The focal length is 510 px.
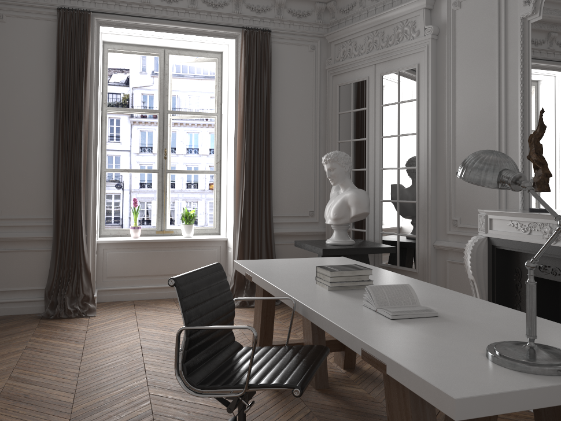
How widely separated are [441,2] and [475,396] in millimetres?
4257

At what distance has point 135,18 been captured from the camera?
537 centimetres

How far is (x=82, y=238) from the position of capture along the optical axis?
5290 millimetres

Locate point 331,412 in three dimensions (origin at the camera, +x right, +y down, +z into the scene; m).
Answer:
(0.30, 1.17, 3.05)

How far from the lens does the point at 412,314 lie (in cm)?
221

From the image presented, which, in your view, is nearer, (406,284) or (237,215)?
(406,284)

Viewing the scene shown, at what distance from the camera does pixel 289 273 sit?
332 centimetres

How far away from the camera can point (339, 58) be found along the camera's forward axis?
5.84 metres

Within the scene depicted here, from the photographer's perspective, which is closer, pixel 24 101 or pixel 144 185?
pixel 24 101

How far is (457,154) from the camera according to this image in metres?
4.64

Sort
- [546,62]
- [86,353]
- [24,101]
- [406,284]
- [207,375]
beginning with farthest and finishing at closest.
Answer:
[24,101] > [86,353] > [546,62] > [406,284] > [207,375]

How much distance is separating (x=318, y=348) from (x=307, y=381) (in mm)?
380

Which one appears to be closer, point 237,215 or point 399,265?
point 399,265

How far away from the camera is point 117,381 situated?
347 centimetres

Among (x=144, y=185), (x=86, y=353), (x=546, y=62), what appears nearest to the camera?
(x=546, y=62)

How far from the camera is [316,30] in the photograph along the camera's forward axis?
238 inches

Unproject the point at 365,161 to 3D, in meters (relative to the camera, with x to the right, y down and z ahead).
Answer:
(0.93, -0.54, 5.57)

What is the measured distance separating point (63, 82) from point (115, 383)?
10.5 ft

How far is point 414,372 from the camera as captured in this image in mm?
1575

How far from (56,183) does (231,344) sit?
343 cm

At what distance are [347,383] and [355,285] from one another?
0.99 metres

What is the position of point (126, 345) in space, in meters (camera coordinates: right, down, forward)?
(-1.26, 1.10, 4.25)

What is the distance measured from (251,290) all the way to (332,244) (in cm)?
128
